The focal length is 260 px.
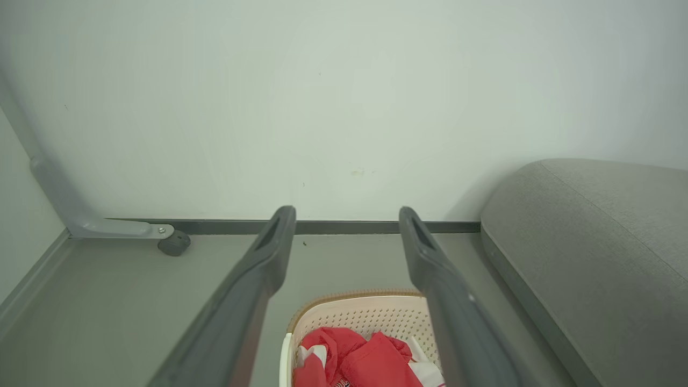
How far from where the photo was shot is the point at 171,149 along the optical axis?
0.518 metres

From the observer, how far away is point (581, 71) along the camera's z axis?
1.778 feet

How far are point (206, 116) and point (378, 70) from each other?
33.9 centimetres

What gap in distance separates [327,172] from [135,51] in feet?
1.337

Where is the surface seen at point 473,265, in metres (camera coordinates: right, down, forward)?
(0.363, 0.171, 0.738)

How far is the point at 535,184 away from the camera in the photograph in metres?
0.576

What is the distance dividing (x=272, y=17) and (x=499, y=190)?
0.630m

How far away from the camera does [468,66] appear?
50.6 cm

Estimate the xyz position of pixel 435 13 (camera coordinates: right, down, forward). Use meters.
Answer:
(0.154, -0.331, 0.435)

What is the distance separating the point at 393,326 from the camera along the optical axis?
1.661 feet

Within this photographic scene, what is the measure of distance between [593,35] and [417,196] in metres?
0.494

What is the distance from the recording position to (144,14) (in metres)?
0.372

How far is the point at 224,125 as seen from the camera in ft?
1.661

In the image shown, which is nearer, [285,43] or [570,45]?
[285,43]

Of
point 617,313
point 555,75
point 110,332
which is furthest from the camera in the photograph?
point 555,75

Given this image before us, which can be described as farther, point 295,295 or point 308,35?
point 295,295

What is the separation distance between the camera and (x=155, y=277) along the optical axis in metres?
0.560
